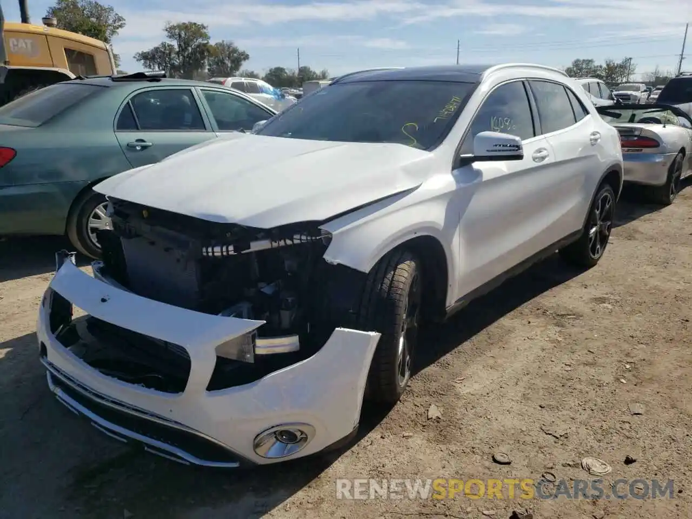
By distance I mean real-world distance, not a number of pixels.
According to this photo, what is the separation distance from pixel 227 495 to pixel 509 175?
7.95 feet

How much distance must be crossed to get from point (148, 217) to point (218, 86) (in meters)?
3.80

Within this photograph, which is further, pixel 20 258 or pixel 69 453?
pixel 20 258

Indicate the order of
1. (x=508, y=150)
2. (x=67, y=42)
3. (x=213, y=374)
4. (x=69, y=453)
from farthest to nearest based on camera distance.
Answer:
(x=67, y=42)
(x=508, y=150)
(x=69, y=453)
(x=213, y=374)

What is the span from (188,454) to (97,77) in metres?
4.79

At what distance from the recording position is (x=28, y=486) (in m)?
2.47

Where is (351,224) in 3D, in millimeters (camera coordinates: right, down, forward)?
(25, -151, 2490)

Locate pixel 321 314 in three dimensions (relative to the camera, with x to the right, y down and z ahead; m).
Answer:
(-0.11, 0.24, 2.46)

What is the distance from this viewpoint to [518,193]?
12.0ft

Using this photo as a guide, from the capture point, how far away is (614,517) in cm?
233

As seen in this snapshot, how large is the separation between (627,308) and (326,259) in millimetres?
3058

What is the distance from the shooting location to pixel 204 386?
2.19m

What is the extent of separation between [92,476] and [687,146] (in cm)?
861

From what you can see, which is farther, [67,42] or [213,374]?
[67,42]

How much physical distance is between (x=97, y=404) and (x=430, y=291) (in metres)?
1.73

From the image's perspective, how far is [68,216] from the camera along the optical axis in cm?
488

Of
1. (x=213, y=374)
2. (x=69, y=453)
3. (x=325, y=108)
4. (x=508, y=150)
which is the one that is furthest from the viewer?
(x=325, y=108)

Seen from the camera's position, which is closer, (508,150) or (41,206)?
(508,150)

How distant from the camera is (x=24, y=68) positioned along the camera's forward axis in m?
9.75

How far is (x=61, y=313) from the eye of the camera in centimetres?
279

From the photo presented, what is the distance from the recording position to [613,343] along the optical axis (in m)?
3.84

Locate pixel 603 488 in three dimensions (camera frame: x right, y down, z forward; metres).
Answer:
(1.11, 0.99, 2.48)

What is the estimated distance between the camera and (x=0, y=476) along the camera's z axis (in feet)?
8.30
